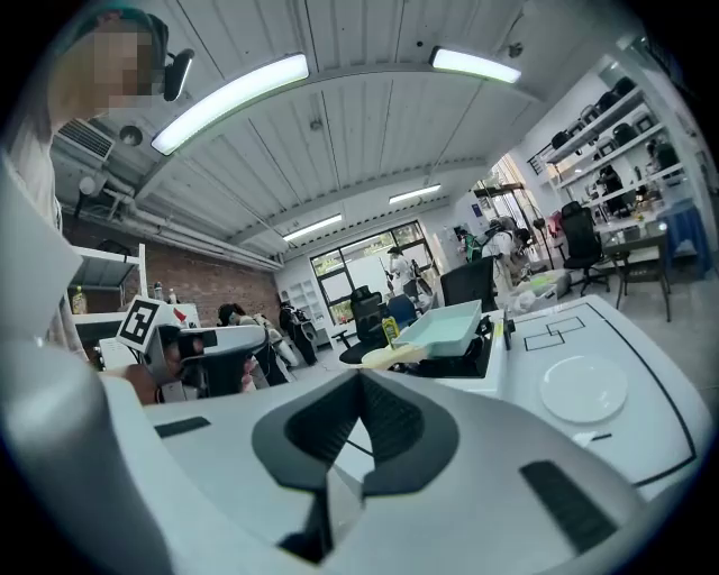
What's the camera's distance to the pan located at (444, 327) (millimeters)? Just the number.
387
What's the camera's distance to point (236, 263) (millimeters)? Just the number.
2970
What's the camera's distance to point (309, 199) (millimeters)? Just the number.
2665
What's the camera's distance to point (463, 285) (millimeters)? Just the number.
1108
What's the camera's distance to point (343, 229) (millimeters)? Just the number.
4163
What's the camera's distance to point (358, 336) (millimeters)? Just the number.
2071
